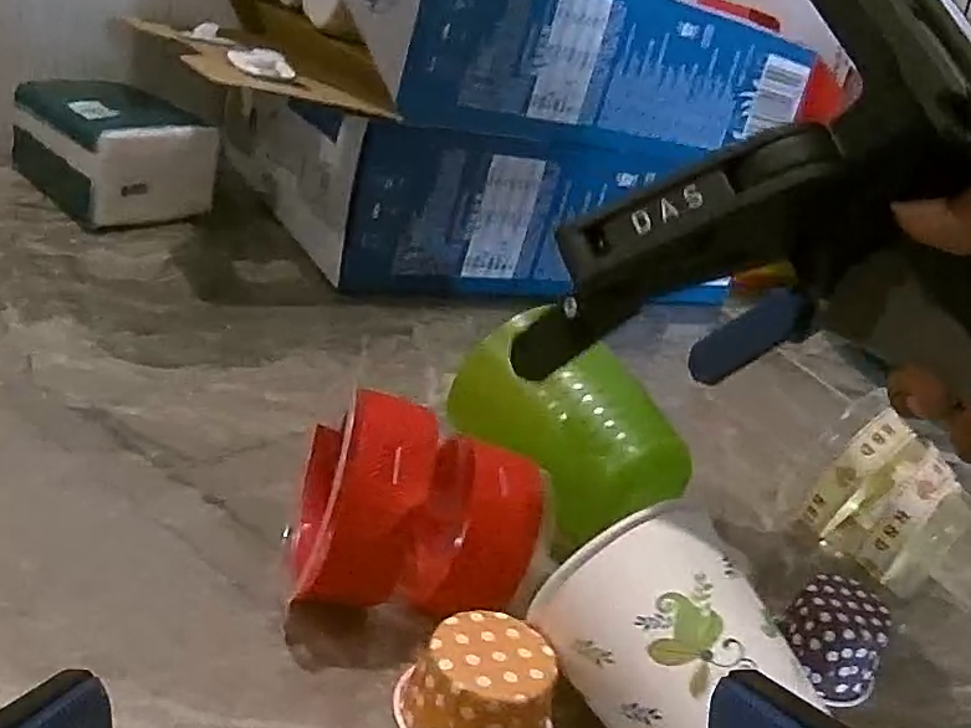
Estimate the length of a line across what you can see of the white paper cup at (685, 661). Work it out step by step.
Actual size ≈ 5.6 cm
Edges: (600, 717), (765, 610)
Apparent size = sqrt((765 - 600)^2 + (717 - 610)^2) = 197 px
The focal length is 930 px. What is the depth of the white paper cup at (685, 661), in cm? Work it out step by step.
Distance from the camera = focal length * actual size / apparent size = 930 * 5.6 / 197 = 26.4 cm
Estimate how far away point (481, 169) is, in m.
0.49
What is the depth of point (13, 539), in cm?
29.2
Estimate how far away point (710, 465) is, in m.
0.44
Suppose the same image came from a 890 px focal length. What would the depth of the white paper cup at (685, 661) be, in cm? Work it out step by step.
Distance from the camera = focal length * actual size / apparent size = 890 * 5.6 / 197 = 25.3 cm
